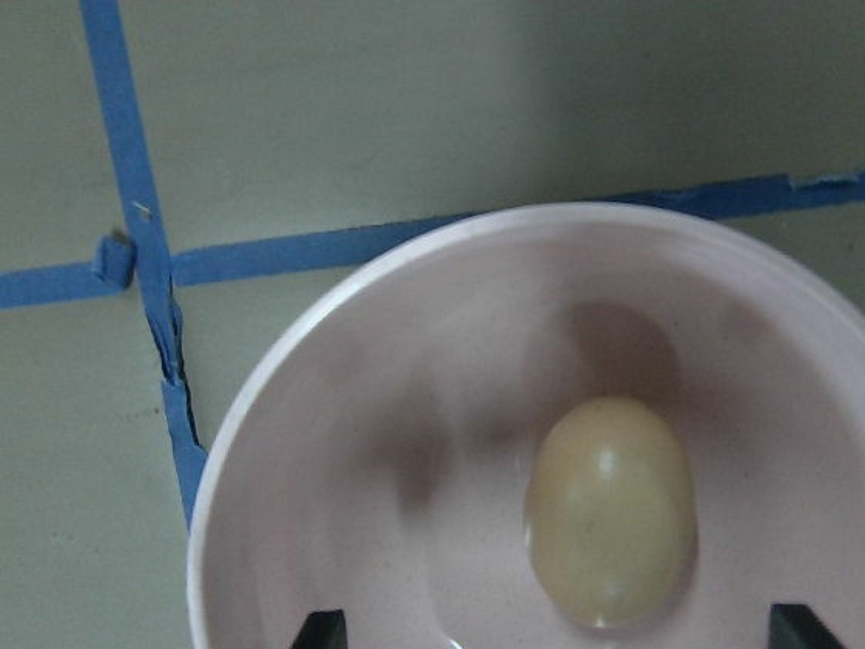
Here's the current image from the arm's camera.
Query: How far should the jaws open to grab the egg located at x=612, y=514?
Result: 41 millimetres.
